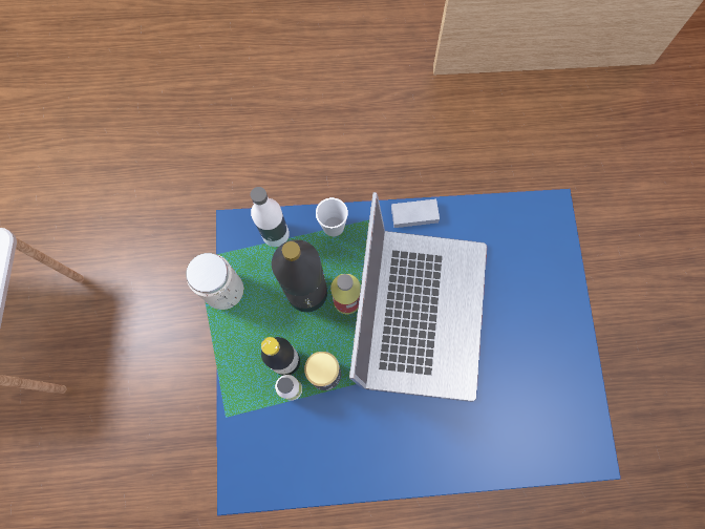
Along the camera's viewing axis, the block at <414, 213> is 4.4 ft out.
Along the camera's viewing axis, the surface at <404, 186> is 7.4 ft out.
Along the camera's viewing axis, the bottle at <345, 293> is 3.9 ft out.
